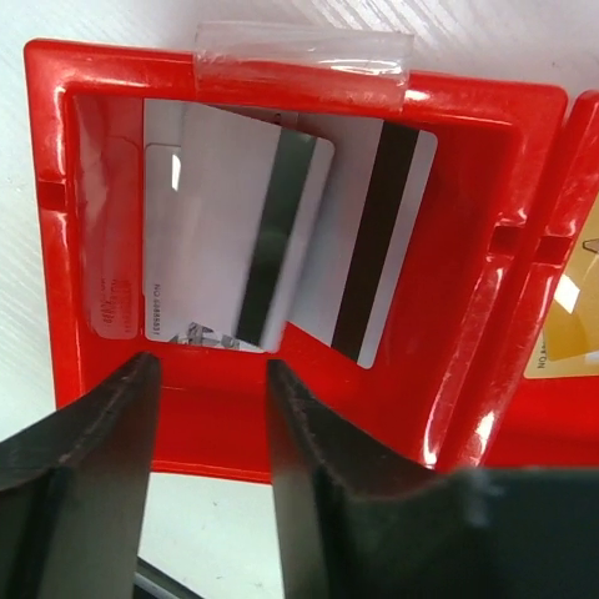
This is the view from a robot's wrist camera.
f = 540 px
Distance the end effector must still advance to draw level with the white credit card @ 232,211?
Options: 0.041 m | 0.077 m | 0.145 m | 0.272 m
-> 0.077 m
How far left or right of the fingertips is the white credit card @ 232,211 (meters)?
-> 0.006 m right.
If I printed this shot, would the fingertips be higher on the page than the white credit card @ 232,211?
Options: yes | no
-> no
